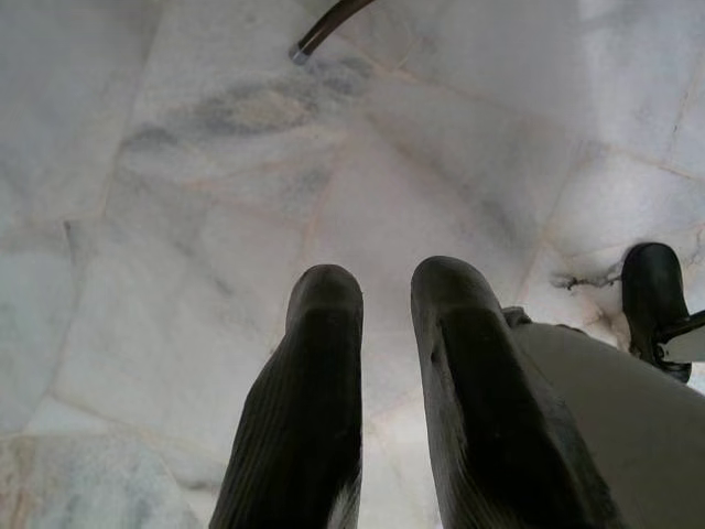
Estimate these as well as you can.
[INFO] camera range to pixel x=550, y=19: 611 millimeters
[INFO] camera range to pixel x=561, y=299: 617 millimeters
[INFO] camera range to pixel x=86, y=399: 706 millimeters
[INFO] camera range to pixel x=566, y=117: 606 millimeters
[INFO] camera range to pixel x=227, y=384: 680 millimeters
[INFO] camera range to pixel x=639, y=138: 597 millimeters
[INFO] pixel x=305, y=217 distance from viewpoint: 648 millimeters
